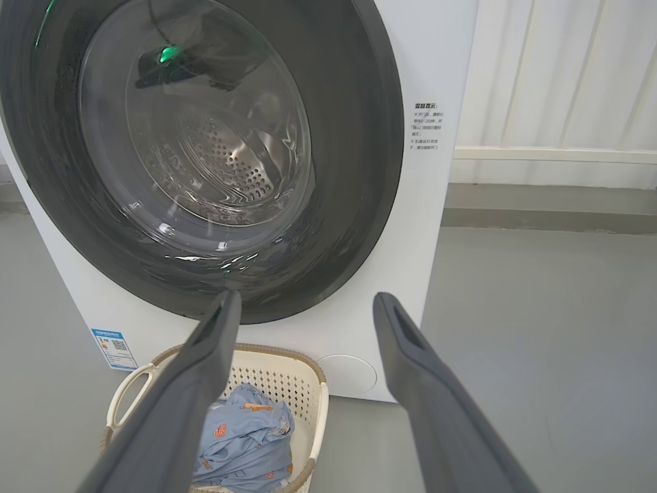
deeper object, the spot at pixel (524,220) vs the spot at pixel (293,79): spot at pixel (524,220)
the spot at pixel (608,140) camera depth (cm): 110.5
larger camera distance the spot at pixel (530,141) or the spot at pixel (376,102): spot at pixel (530,141)
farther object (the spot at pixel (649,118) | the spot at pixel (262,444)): spot at pixel (649,118)
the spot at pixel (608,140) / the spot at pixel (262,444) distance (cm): 130.1
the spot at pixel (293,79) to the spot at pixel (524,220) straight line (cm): 104.5
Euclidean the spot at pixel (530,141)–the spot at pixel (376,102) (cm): 105.3
